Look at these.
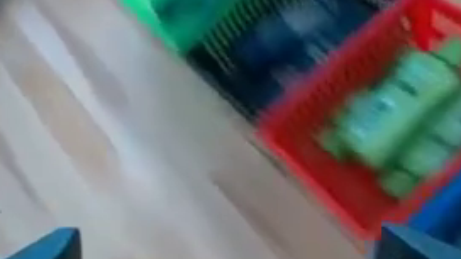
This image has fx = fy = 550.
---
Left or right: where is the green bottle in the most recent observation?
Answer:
right
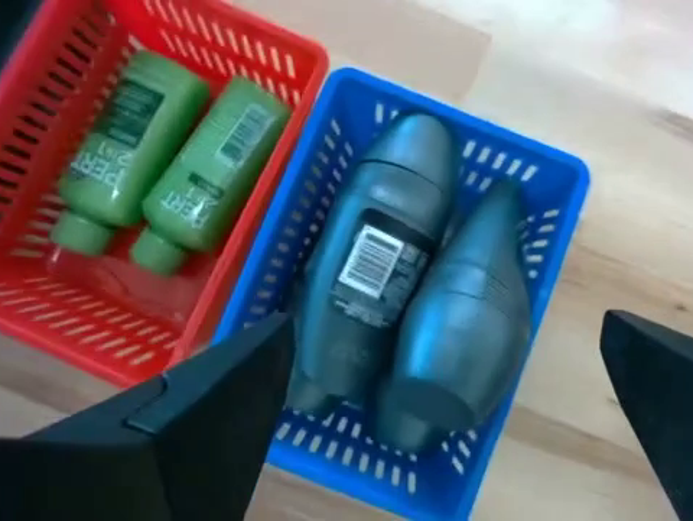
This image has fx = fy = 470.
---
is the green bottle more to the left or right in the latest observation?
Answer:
left
